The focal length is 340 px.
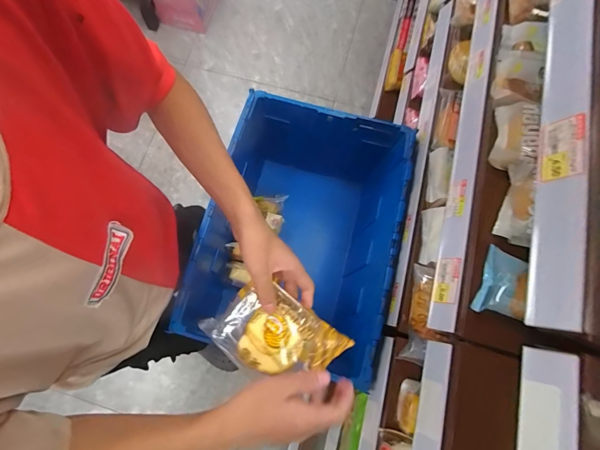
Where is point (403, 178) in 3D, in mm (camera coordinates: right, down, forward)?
(230, -105, 800)

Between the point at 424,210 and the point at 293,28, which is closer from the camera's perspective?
the point at 424,210

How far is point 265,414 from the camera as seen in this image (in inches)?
13.68

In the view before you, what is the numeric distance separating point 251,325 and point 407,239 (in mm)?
463

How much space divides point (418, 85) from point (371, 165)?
44.2cm

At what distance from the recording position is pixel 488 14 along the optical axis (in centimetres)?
69.9

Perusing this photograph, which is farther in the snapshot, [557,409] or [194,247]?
[194,247]

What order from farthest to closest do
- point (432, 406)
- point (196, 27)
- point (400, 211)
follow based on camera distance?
point (196, 27)
point (400, 211)
point (432, 406)

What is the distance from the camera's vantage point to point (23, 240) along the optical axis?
0.21m

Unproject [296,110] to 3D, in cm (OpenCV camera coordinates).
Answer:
(-1.2, -28.0, 84.0)

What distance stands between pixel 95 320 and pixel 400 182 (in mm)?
687

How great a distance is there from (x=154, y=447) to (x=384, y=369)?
48.1 centimetres

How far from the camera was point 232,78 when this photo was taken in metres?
1.74

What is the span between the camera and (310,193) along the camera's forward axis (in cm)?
108.2

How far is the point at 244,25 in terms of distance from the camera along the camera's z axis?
1877 mm

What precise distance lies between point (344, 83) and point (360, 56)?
18.1 cm

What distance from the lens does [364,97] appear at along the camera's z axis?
1770mm

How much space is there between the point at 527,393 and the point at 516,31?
59.6cm

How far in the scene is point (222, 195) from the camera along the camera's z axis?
426 millimetres

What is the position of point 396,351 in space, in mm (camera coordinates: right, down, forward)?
(185, 247, 690)

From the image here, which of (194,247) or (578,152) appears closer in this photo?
(578,152)

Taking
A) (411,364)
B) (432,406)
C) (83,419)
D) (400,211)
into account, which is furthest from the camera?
(400,211)

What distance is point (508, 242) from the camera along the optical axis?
1.745 ft
